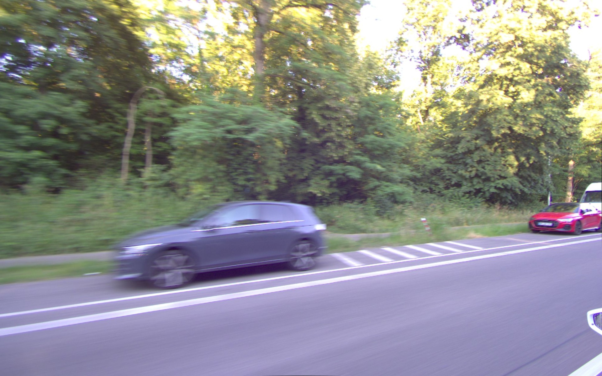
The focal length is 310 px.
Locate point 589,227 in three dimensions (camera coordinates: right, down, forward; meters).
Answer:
(13.21, 1.68, 14.25)

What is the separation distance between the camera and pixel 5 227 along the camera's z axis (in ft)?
29.0

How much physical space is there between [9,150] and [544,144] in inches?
1124

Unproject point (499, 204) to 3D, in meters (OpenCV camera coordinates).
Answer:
(15.40, 1.08, 24.28)

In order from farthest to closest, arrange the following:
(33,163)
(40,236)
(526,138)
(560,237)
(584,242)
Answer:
(526,138), (33,163), (560,237), (584,242), (40,236)

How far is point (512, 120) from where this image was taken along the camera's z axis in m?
20.5

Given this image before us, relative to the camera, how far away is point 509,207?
23822 mm

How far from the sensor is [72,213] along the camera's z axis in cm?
976

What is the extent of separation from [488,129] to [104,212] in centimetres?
2587

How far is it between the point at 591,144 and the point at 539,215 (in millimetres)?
32033

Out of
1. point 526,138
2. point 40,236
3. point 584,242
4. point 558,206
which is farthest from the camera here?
point 526,138

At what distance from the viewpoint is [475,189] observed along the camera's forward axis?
23943mm

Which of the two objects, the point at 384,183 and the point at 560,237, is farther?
the point at 384,183

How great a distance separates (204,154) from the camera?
14.9 metres

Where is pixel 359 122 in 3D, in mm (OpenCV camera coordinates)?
(3342, -3904, 18452)

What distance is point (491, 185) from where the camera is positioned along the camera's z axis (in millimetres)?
22051

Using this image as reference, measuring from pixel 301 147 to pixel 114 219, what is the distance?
13.1 meters

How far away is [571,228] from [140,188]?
763 inches

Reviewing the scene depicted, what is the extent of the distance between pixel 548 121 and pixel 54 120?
26847 mm

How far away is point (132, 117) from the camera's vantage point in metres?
15.3

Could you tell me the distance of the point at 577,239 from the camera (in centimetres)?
1038

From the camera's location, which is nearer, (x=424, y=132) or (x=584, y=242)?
(x=584, y=242)
